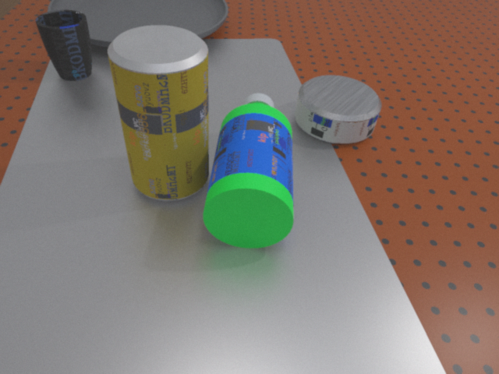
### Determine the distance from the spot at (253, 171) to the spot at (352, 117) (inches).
6.1

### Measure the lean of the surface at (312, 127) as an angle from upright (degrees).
0

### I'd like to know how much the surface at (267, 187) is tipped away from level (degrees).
19

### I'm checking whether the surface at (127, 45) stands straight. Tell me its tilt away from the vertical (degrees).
90

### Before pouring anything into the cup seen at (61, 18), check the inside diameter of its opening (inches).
1.7

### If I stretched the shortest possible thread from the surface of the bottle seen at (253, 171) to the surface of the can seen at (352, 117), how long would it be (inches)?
1.3

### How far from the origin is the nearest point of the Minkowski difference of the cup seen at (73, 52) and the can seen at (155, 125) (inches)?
6.2

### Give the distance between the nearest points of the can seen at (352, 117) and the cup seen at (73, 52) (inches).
9.3

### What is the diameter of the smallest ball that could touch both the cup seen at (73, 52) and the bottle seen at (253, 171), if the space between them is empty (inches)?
7.7

